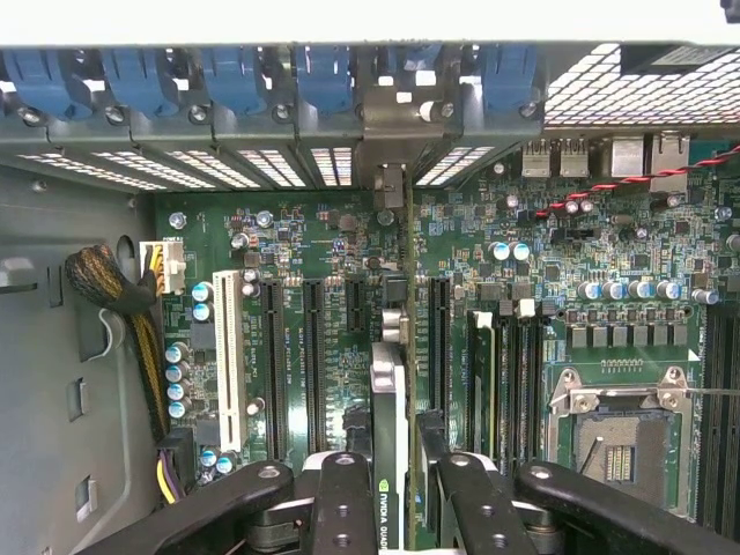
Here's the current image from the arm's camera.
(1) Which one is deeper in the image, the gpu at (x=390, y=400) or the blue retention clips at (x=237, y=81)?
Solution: The gpu
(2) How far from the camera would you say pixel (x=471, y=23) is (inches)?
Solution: 2.8 inches
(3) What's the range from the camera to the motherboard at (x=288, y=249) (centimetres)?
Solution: 22.3 centimetres
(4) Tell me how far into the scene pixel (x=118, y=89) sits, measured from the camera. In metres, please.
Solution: 0.098 metres
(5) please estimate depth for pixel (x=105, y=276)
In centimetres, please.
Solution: 15.5 centimetres
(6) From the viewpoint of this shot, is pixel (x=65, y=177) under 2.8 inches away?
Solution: No
